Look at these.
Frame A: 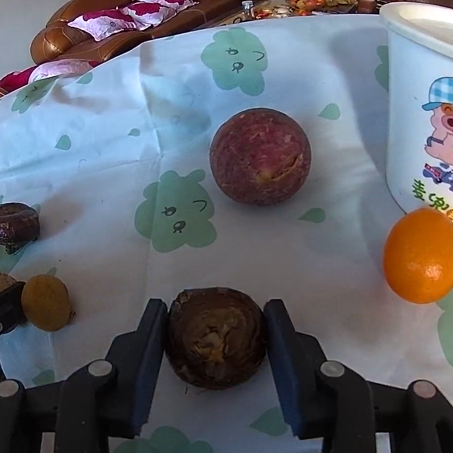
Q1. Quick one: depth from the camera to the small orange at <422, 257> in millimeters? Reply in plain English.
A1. Somewhere near 101 mm.

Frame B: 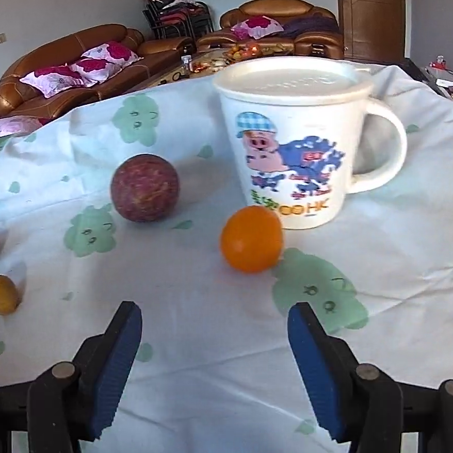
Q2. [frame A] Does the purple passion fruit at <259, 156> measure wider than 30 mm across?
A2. Yes.

